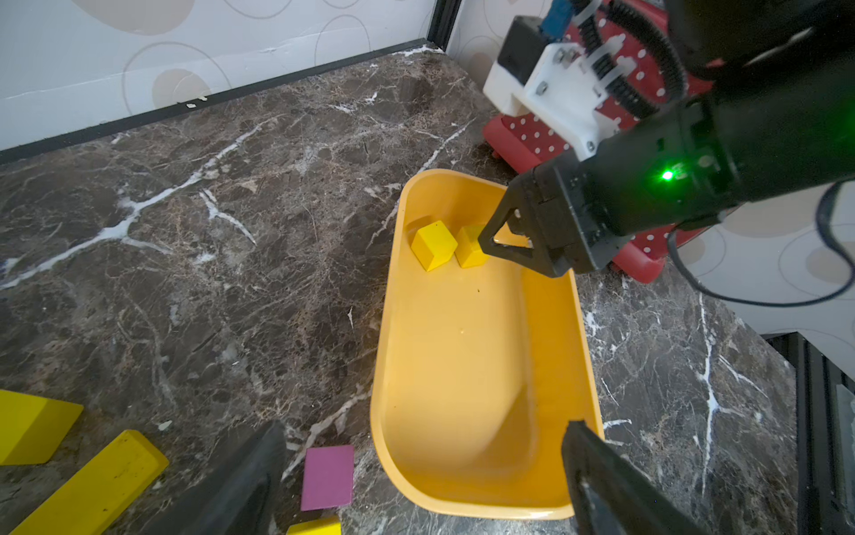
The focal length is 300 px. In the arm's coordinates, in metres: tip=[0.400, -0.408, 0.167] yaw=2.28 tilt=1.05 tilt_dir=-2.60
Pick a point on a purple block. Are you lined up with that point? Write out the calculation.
Purple block: pixel (328, 476)
Where the gripper would land, going straight down: (381, 448)
Gap right in the image ≈ -0.025 m
Gap up in the image ≈ -0.013 m
Image right, in the arm's axes = (cos(yaw), sin(yaw)) = (cos(2.28), sin(2.28)) = (-0.651, 0.759)
Image up, in the arm's axes = (-sin(yaw), cos(yaw)) = (-0.759, -0.651)
Move = gap right × image right + gap up × image up = -0.025 × (-0.651, 0.759) + (-0.013) × (-0.759, -0.651) = (0.026, -0.011) m
Target = tip + move = (0.400, -0.408) + (0.026, -0.011) = (0.426, -0.419) m
Length of the move = √(0.026² + (-0.011)²) = 0.028 m
Lined up (within 0.02 m)? 0.028 ≥ 0.02, so no
